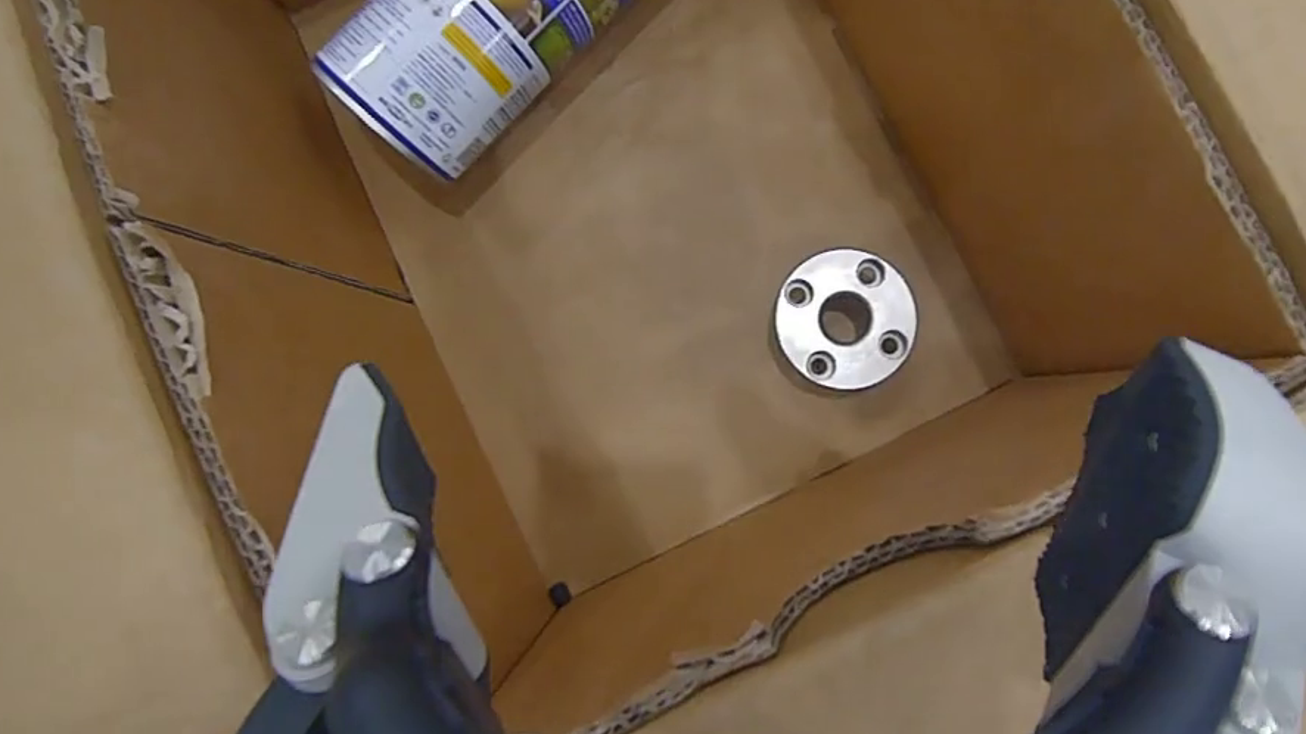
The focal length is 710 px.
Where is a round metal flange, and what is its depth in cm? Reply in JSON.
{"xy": [843, 308], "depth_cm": 29.2}
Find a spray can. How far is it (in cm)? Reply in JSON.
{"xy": [490, 11], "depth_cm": 24.7}
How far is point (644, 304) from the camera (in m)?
0.302
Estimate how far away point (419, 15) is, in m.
0.242
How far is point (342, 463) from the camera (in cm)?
9.5
